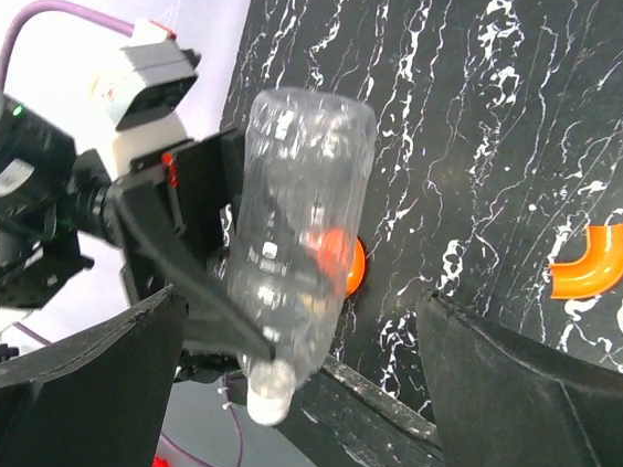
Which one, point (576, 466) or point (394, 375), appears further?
point (394, 375)

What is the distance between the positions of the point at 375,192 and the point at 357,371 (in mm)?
231

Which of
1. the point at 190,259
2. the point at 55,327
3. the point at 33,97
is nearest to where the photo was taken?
the point at 190,259

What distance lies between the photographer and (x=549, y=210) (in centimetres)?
41.7

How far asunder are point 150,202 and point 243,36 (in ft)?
2.26

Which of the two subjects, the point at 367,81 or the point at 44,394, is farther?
the point at 367,81

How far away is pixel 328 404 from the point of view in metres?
0.58

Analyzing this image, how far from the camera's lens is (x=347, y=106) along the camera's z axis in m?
0.20

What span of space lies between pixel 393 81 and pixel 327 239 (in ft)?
1.35

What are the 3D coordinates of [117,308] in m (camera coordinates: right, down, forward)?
(-0.390, 0.151, 0.859)

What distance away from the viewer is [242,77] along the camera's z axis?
79.8 centimetres

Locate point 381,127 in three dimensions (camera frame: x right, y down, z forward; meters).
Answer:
(0.091, -0.138, 0.566)

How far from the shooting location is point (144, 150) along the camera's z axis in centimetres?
24.3

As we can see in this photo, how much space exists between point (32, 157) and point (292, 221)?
0.525 feet

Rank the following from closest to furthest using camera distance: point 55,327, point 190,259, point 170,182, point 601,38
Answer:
point 190,259 < point 170,182 < point 601,38 < point 55,327

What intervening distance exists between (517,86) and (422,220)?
171 mm

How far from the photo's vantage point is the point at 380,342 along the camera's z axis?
53.5 cm

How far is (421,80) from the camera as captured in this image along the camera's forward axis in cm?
53.2

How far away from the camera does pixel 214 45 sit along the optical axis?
0.84m

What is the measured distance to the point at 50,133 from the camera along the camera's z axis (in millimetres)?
254

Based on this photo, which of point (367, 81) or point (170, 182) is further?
point (367, 81)

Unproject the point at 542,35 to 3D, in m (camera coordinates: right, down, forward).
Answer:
(0.233, -0.199, 0.438)

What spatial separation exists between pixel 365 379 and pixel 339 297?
35.7cm
